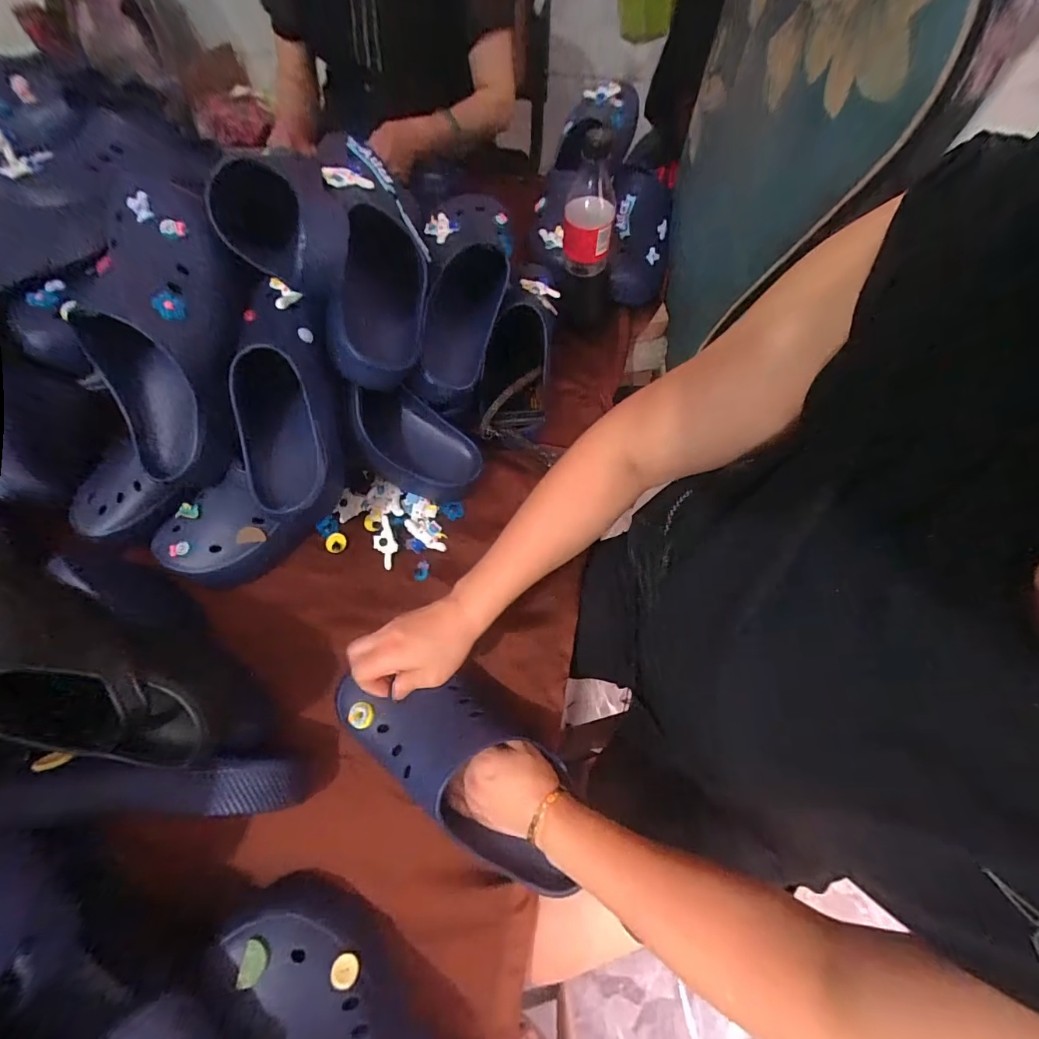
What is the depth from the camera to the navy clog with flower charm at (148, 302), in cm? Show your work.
Opposite edges: (168, 159), (142, 465)
True size parallel to the image plane ≈ 29.8 cm
Apparent size = √((168 - 142)² + (465 - 159)²) = 307 px
Focal length ≈ 450 px
Depth = focal length · true size / apparent size = 450 · 29.8 / 307 = 43.7 cm
